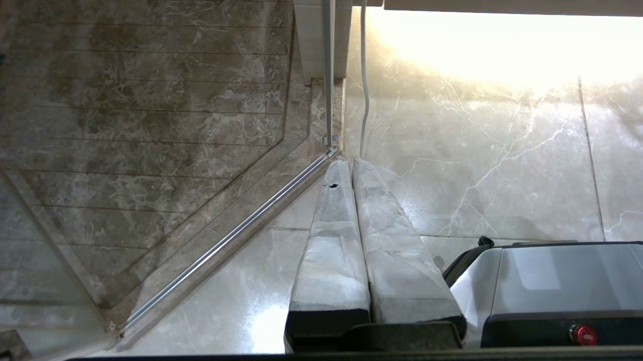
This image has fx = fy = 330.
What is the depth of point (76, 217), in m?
0.68
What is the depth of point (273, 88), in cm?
75.5
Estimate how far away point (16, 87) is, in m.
0.77
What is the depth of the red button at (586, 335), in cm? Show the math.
Physical size ≈ 3.2 cm
Opposite edges: (570, 335), (597, 335)
Apparent size = 597 - 570 = 27 px
Distance = focal length · physical size / apparent size = 330 · 3.2 / 27 = 39.1 cm
